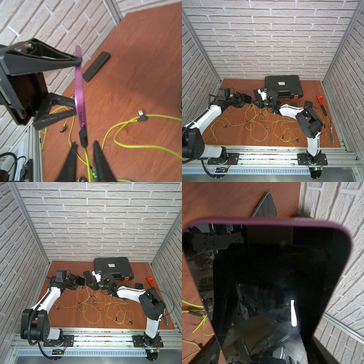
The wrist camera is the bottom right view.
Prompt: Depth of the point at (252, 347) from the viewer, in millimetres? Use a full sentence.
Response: From where the picture was taken, the point at (252, 347) is about 82 mm away.

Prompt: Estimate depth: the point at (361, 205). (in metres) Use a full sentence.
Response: Measured from the camera, the point at (361, 205) is 0.334 m away.

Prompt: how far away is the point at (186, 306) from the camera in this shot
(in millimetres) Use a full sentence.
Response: Looking through the camera, the point at (186, 306) is about 202 mm away.

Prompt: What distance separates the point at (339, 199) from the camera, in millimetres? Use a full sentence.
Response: Measured from the camera, the point at (339, 199) is 353 mm away.

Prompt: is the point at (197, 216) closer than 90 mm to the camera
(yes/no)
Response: no

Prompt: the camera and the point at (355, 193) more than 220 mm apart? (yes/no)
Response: yes

